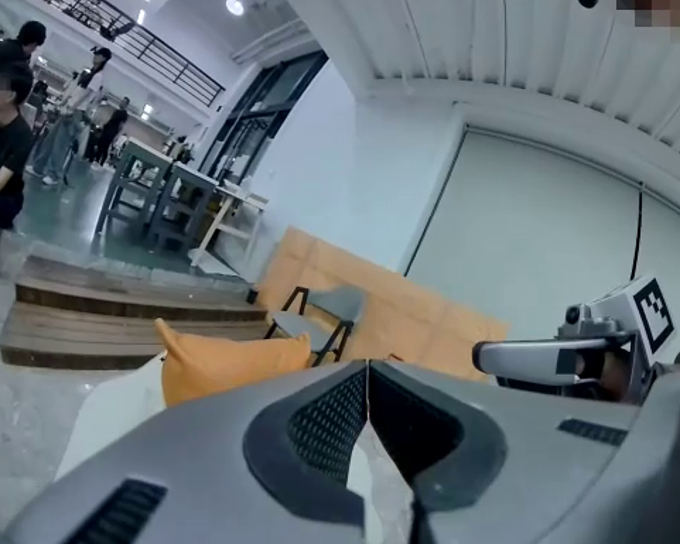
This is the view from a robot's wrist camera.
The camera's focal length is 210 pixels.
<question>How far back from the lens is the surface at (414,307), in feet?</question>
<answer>~4.5 feet</answer>
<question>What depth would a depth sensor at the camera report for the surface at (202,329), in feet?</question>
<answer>~4.3 feet</answer>
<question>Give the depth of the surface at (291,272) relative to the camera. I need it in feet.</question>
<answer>~6.2 feet</answer>
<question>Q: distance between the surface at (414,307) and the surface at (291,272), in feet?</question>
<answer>~3.6 feet</answer>
